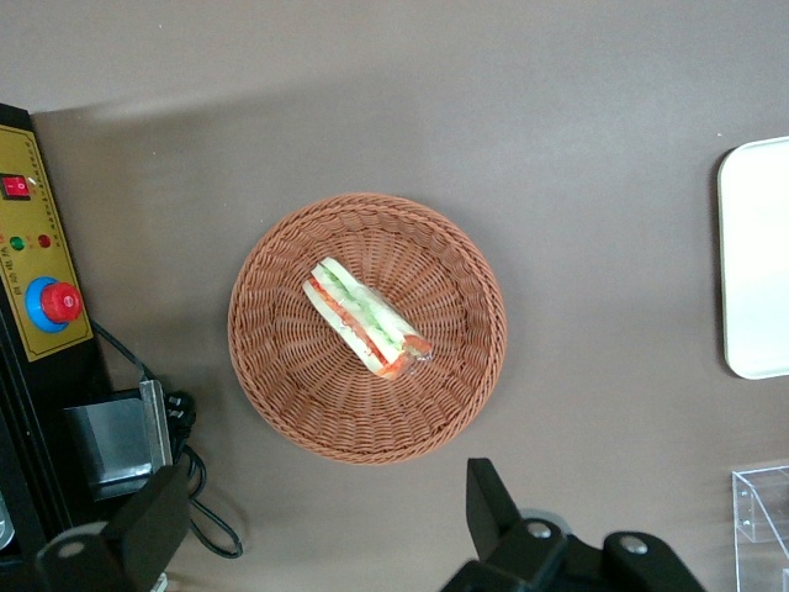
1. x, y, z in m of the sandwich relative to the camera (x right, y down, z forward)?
[-0.030, 0.013, 0.455]
